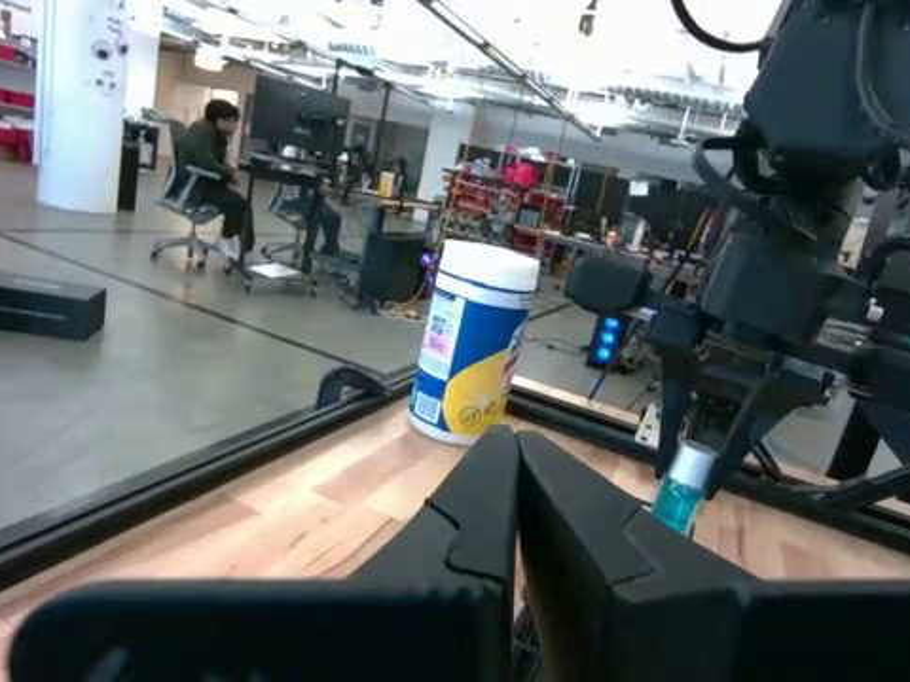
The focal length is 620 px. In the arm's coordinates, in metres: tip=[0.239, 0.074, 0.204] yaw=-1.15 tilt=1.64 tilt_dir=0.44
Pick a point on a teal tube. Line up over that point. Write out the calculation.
Teal tube: pixel (681, 497)
Spot straight below the gripper: below the image
Error right in the image ≈ 0.123 m
Error up in the image ≈ 0.180 m
Image right, in the arm's axes = (cos(yaw), sin(yaw)) = (cos(-1.15), sin(-1.15)) = (0.408, -0.913)
Image up, in the arm's axes = (-sin(yaw), cos(yaw)) = (0.913, 0.408)
Move = error right · image right + error up · image up = 0.123 · (0.408, -0.913) + 0.180 · (0.913, 0.408) = (0.215, -0.039) m
Target = tip + move = (0.239, 0.074) + (0.215, -0.039) = (0.454, 0.035) m
Distance to move = √(0.215² + (-0.039)²) = 0.219 m
Lined up to begin with (within 0.02 m)? 0.219 ≥ 0.02, so no
